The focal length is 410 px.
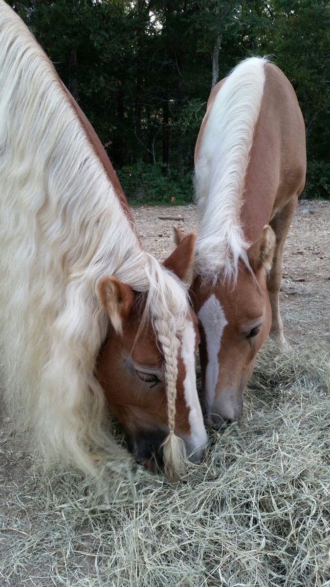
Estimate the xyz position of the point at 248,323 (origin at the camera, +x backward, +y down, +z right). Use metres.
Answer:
(-2.01, 0.14, 0.41)

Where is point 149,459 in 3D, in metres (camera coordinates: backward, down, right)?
(-1.81, 0.73, -0.07)

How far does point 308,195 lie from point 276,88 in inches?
388

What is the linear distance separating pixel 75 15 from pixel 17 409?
12.2m

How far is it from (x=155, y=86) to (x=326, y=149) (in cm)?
619

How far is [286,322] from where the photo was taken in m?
3.77

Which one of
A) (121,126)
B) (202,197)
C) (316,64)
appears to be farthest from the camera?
(121,126)

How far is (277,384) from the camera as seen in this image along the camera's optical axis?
2.49 metres

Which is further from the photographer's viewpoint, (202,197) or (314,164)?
(314,164)

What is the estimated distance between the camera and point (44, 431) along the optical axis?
5.99 ft

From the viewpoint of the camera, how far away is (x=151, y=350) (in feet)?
5.29

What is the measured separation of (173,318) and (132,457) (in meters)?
0.72

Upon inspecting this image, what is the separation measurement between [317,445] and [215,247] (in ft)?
3.35

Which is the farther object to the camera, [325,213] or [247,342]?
[325,213]

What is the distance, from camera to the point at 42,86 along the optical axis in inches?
70.3

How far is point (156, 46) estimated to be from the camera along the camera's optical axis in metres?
13.6

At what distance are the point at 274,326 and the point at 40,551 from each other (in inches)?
94.4

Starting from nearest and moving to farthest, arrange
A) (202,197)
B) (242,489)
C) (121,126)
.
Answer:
(242,489), (202,197), (121,126)

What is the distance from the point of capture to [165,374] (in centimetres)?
159

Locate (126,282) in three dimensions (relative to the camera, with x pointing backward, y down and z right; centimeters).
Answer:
(-164, -5, -15)

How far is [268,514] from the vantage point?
5.08ft

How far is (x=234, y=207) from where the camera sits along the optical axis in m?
2.20

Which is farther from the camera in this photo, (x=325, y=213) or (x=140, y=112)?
(x=140, y=112)
